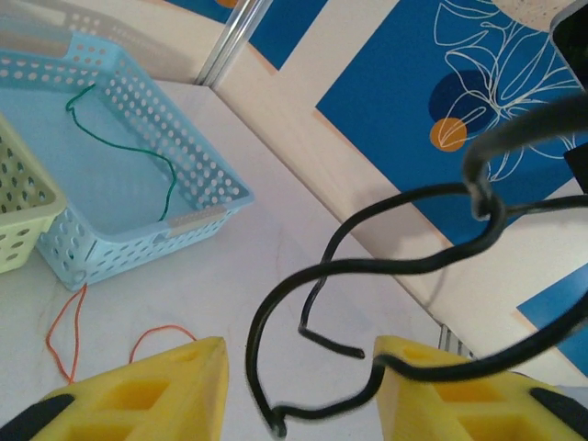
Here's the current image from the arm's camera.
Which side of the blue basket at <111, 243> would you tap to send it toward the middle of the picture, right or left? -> left
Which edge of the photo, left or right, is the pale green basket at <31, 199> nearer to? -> left
